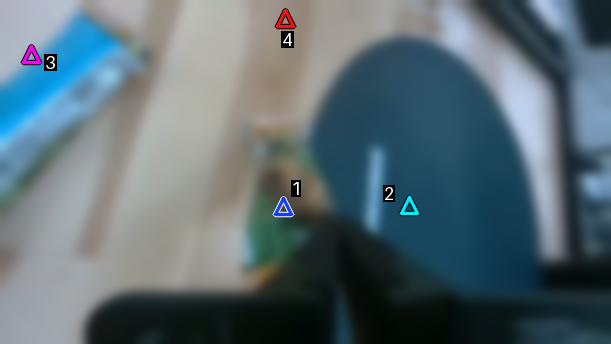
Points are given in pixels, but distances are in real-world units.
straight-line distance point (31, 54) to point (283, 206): 13.6 centimetres
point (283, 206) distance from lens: 11.6 centimetres
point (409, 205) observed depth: 26.8 centimetres
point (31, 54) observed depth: 14.0 centimetres
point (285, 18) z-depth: 22.5 centimetres
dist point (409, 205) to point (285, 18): 17.9 centimetres
